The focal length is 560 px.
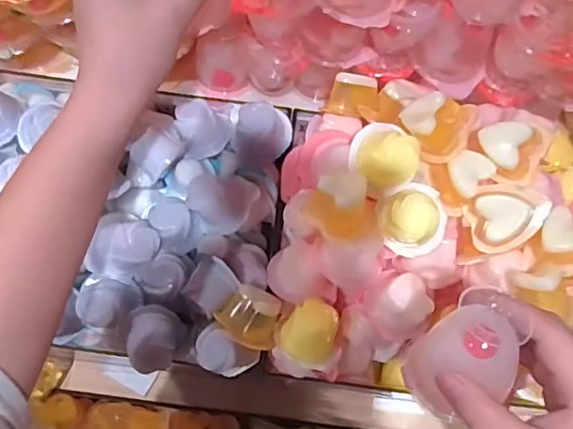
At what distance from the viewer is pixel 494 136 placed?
43.8 centimetres

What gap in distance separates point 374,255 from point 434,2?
0.208 metres

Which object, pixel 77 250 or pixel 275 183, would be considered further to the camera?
pixel 275 183

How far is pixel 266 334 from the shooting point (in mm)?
476

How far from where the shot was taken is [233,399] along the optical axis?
0.632m

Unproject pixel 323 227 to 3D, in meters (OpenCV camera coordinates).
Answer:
(0.030, 0.010, 0.457)

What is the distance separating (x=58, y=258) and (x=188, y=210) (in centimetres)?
16.1

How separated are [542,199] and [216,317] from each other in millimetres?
283

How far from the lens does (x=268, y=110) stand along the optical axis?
506 mm

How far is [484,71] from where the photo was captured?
1.672 feet

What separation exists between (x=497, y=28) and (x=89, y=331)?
0.445 metres

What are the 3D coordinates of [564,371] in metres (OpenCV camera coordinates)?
(0.151, 0.085, 0.309)

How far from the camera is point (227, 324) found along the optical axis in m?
0.475

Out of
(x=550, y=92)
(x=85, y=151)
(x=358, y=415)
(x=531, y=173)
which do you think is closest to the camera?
(x=85, y=151)

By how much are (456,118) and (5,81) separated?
17.16 inches

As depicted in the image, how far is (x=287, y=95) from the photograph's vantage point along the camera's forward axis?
581mm

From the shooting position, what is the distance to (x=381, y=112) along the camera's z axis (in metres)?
0.491

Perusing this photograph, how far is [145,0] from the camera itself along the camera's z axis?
0.362 m

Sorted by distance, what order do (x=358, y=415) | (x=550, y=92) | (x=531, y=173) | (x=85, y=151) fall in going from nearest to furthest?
(x=85, y=151)
(x=531, y=173)
(x=550, y=92)
(x=358, y=415)

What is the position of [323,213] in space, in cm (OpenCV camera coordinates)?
(2.9, -0.1, 45.5)

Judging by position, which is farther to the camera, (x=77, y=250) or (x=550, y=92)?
(x=550, y=92)

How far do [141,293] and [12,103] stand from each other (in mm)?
215

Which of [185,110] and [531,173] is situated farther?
[185,110]
